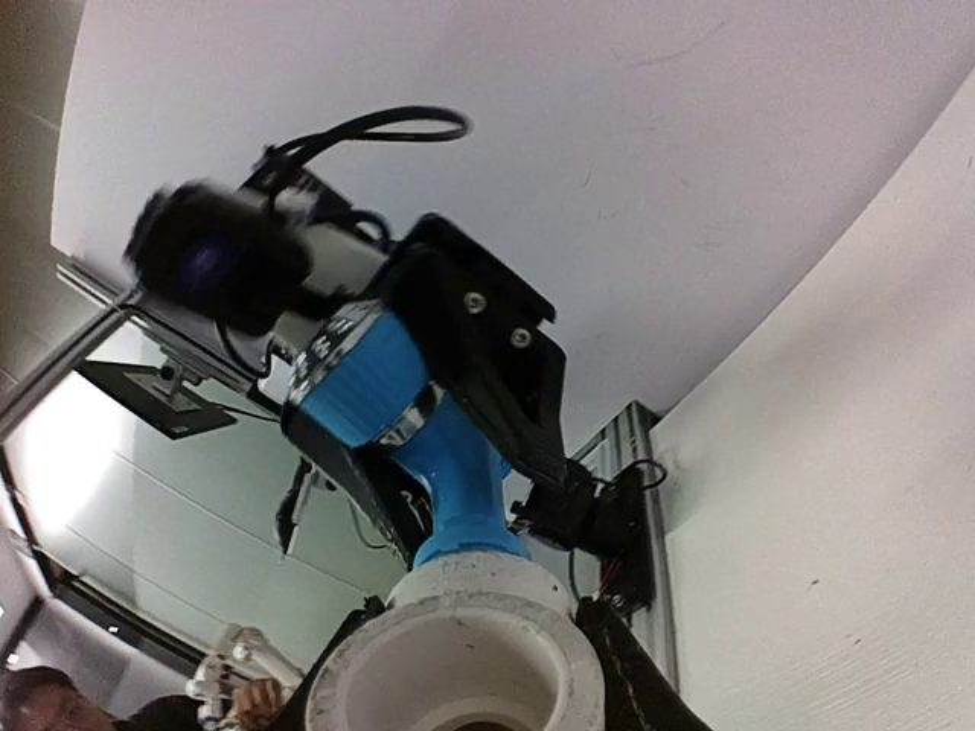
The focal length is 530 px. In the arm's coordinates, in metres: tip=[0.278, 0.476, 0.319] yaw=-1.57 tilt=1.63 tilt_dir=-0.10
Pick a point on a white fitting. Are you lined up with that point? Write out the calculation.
White fitting: pixel (468, 654)
Going straight down, the gripper lands at: (488, 628)
Error right in the picture ~ 0.002 m
Error up in the picture ~ -0.010 m
Picture right, in the arm's axes = (cos(yaw), sin(yaw)) = (cos(-1.57), sin(-1.57)) = (0.001, -1.000)
Picture up, in the arm's axes = (-sin(yaw), cos(yaw)) = (1.000, 0.001)
Move = error right * picture right + error up * picture up = 0.002 * (0.001, -1.000) + (-0.010) * (1.000, 0.001) = (-0.010, -0.002) m
Goal = tip + move = (0.278, 0.476) + (-0.010, -0.002) = (0.268, 0.474) m
Length of the move = sqrt((-0.010)**2 + (-0.002)**2) = 0.010 m
Lined up (within 0.02 m)? 0.010 < 0.02, so yes
